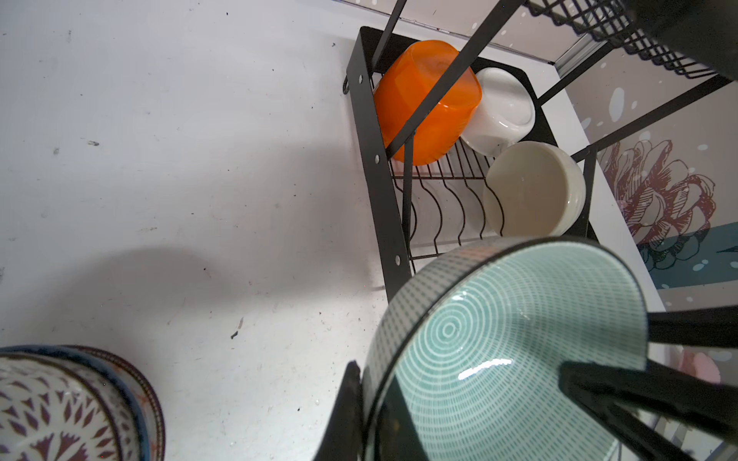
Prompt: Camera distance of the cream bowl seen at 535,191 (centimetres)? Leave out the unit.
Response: 29.9

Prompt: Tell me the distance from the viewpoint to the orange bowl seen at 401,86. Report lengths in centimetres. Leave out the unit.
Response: 26.7

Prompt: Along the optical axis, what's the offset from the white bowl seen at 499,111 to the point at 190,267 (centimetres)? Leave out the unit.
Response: -10.4

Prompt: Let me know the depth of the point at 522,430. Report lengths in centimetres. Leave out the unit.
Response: 11.8

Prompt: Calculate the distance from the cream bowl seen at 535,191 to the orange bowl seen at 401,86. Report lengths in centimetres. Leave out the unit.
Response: 18.9

